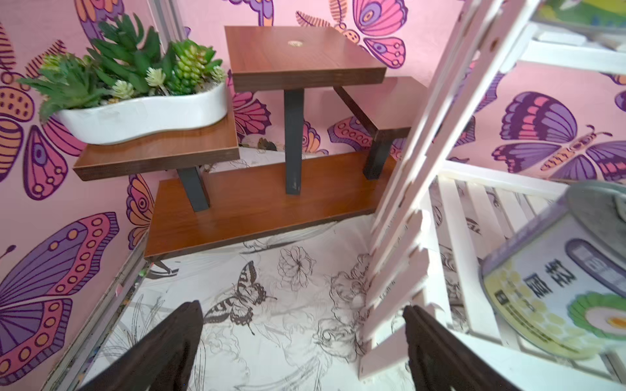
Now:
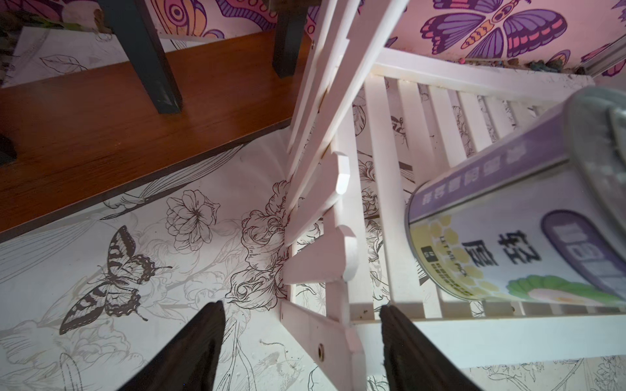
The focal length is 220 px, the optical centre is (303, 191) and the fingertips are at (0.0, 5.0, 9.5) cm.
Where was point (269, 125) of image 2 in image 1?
[358, 210]
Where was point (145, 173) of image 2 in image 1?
[270, 229]
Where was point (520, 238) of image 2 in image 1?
[558, 265]
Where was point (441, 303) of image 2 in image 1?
[522, 349]
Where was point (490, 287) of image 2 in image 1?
[557, 320]
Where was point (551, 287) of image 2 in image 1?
[595, 304]
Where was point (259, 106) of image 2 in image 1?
[351, 196]
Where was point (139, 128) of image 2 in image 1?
[273, 201]
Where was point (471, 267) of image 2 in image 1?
[535, 300]
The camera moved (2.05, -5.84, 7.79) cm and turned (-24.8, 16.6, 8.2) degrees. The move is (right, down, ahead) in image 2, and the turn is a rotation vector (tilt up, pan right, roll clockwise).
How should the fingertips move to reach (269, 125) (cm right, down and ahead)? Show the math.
Match in image 1: (358, 210)
Lens distortion: small
Corrected for the turn = (358, 210) rotated by (24.8, -16.6, -8.2) degrees = (289, 108)
Disparity in x = 289 − 269 = 20 px
Pixels from centre = 289 − 303 = -14 px
Depth = (focal length × move right − pixels from centre × move ahead) ÷ disparity = (220 × 2.05 − (-14) × 7.79) ÷ 20 = (451 − (-109.06)) ÷ 20 = 560.06 ÷ 20 = 28.0 cm
Right of the camera ≈ -4.3 cm
Down from the camera ≈ -7.9 cm
From the fingertips = (right, down, depth) − fingertips = (-4.3, -7.9, 28.0) − (0.0, 5.0, 9.5) = (-4.3, -12.9, 18.5) cm
Would the fingertips close on that exact spot? no
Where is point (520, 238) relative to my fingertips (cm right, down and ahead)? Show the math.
Match in image 1: (558, 265)
Lens distortion: small
Corrected for the turn = (558, 265) rotated by (24.8, -16.6, -8.2) degrees = (442, 137)
Disparity in y = 137 − 238 = -101 px
Pixels from centre = 137 − 191 = -54 px
Depth = (focal length × move down − pixels from centre × move ahead) ÷ disparity = (220 × (-5.84) − (-54) × 7.79) ÷ (-101) = (-1284.8 − (-420.66)) ÷ (-101) = -864.14 ÷ (-101) = 8.6 cm
Right of the camera ≈ 8.6 cm
Down from the camera ≈ 1.7 cm
From the fingertips = (right, down, depth) − fingertips = (8.6, 1.7, 8.6) − (0.0, 5.0, 9.5) = (8.6, -3.3, -0.9) cm
Would the fingertips close on that exact spot? no
